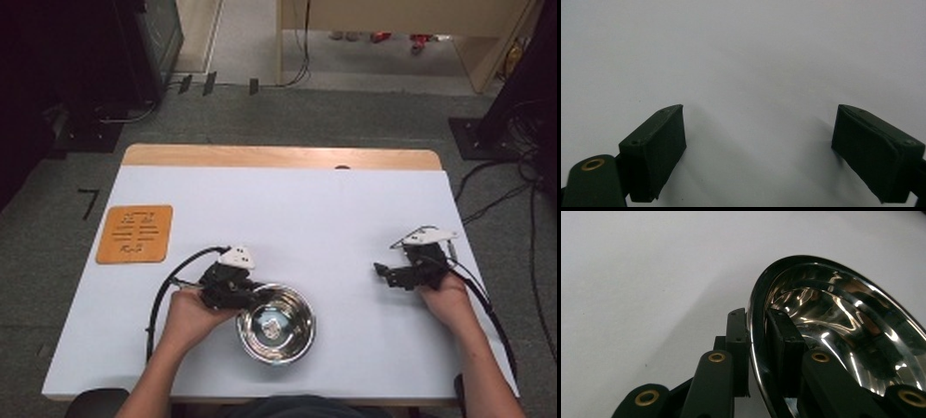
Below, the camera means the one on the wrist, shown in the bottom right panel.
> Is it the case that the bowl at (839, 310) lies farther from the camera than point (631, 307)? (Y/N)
Y
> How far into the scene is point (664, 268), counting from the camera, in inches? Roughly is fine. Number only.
6
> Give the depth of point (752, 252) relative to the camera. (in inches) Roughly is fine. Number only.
7
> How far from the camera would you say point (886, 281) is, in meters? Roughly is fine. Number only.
0.21
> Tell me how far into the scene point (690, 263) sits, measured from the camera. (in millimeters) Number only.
160
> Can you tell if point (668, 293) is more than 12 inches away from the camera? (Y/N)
N
